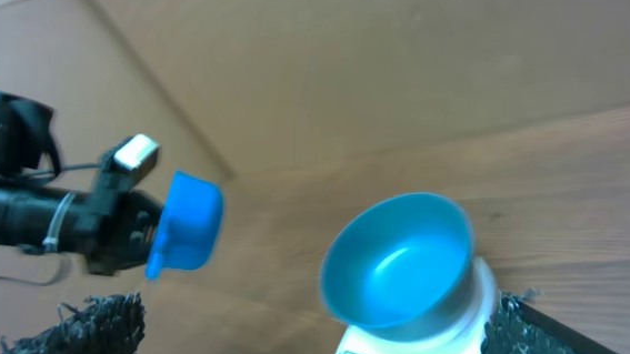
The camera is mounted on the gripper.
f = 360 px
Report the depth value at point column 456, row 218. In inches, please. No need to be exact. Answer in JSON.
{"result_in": 14}
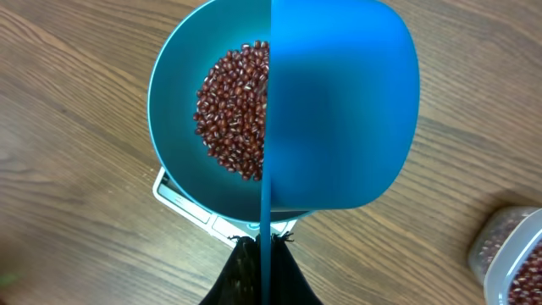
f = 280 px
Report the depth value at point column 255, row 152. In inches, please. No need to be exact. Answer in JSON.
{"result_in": 10}
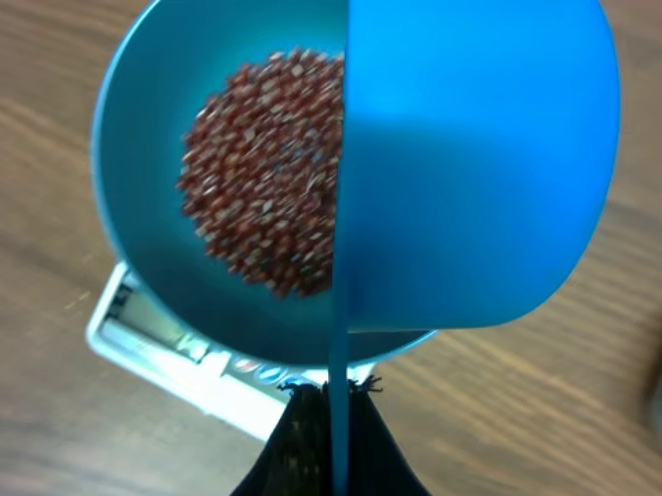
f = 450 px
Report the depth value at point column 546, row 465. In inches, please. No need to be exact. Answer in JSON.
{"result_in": 11}
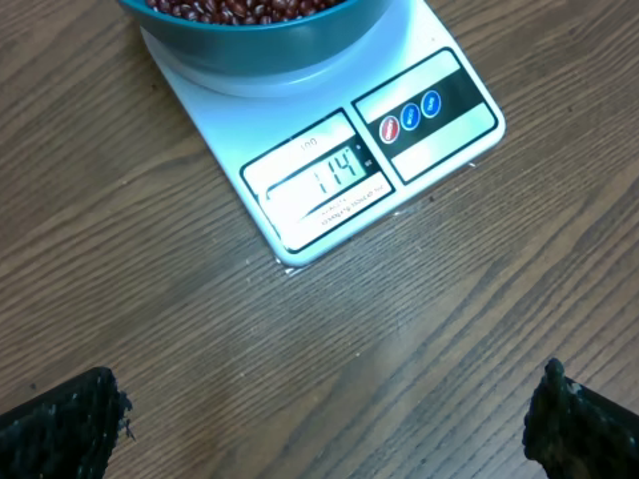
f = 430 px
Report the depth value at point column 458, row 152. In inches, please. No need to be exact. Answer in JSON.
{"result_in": 9}
